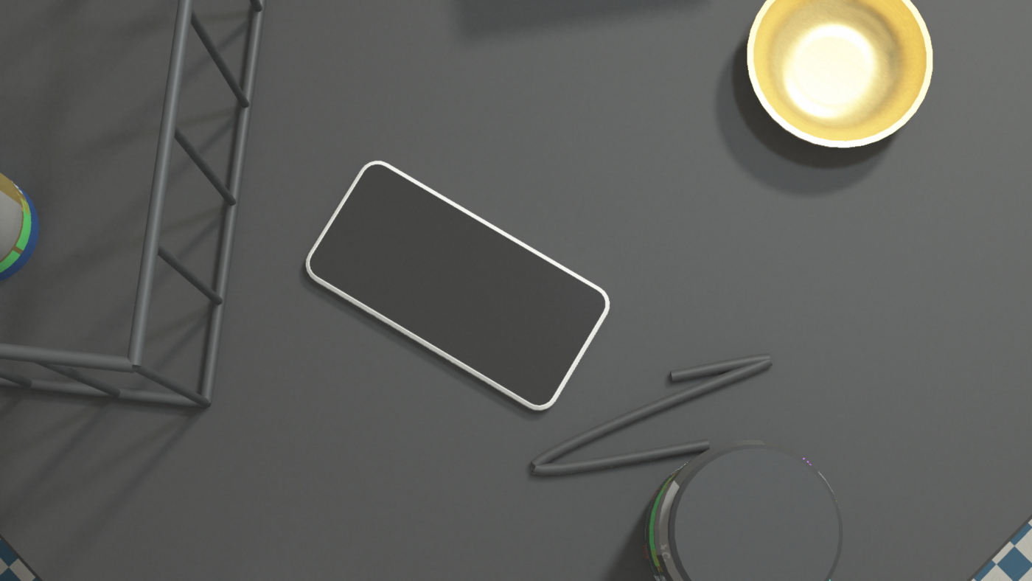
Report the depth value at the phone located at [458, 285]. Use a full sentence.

The depth of the phone located at [458, 285] is 90.0 centimetres.

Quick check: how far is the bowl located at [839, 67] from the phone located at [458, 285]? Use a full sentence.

The direct distance between the bowl located at [839, 67] and the phone located at [458, 285] works out to 23.0 centimetres.

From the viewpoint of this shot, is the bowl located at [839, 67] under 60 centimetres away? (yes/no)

no

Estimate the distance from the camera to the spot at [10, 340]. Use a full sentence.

The spot at [10, 340] has a depth from the camera of 90.5 centimetres.

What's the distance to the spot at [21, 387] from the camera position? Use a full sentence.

The depth at the spot at [21, 387] is 89.5 centimetres.

